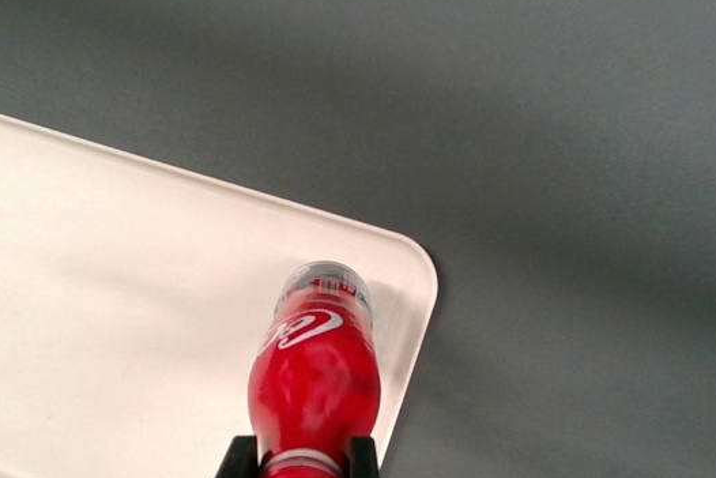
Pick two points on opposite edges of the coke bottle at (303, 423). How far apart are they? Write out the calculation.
Actual span ≈ 4.0 cm
Edge pixels: (252, 423), (374, 424)
Span in pixels = √((374 − 252)² + (424 − 423)²) = 122 px
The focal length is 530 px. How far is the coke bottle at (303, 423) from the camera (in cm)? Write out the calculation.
Depth = focal length × actual span ÷ span in pixels = 530 × 4.0 ÷ 122 = 17.4 cm
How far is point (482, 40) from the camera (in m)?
0.34
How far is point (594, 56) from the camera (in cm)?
32.9
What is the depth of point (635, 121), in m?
0.33
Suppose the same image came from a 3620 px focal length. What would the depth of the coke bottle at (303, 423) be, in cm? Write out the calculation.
Depth = focal length × actual span ÷ span in pixels = 3620 × 4.0 ÷ 122 = 118.7 cm
